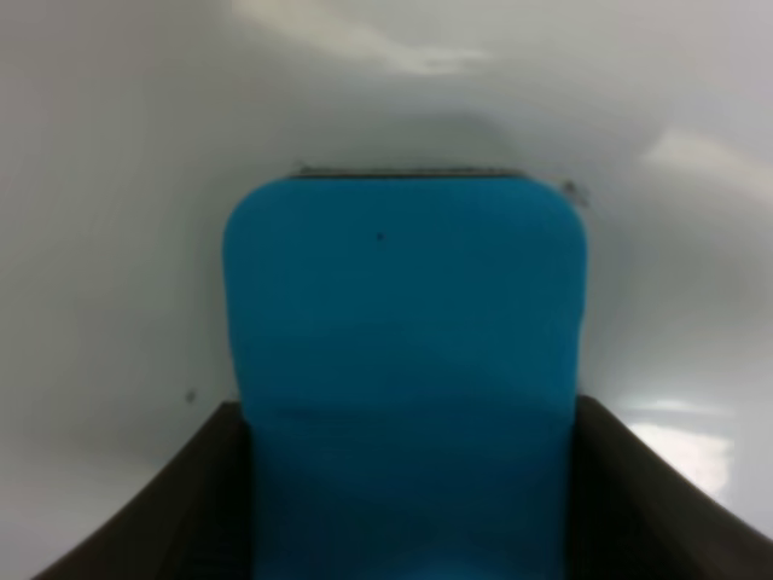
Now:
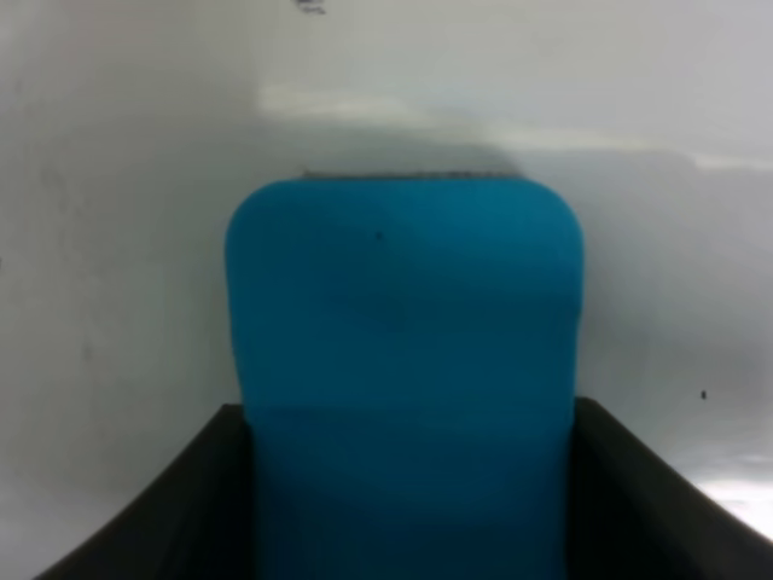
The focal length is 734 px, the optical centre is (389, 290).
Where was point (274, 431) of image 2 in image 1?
moved
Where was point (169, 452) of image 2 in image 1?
on the gripper
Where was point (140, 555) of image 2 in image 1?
on the gripper
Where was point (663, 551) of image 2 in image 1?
on the gripper
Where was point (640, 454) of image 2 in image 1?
on the gripper
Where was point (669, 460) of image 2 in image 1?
on the gripper
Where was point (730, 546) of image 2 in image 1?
on the gripper
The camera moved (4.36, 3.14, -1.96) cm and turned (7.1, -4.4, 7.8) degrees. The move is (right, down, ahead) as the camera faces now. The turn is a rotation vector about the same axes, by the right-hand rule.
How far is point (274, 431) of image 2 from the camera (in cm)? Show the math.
Match in image 1: it moved, so can't triangulate
Depth by eye ≈ 12.0 cm
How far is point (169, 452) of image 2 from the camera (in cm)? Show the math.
Match in image 1: it moves with the camera, so can't triangulate
Depth by eye ≈ 10.6 cm
